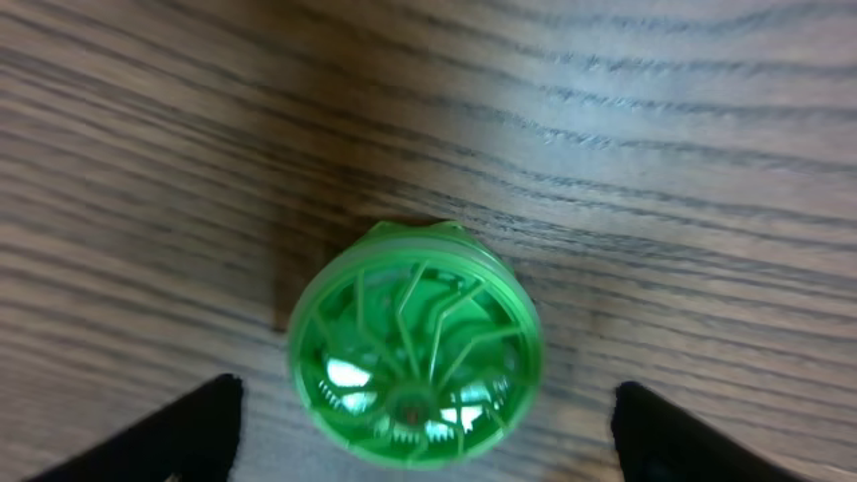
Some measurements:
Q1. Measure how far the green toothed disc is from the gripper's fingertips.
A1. 1.8 cm

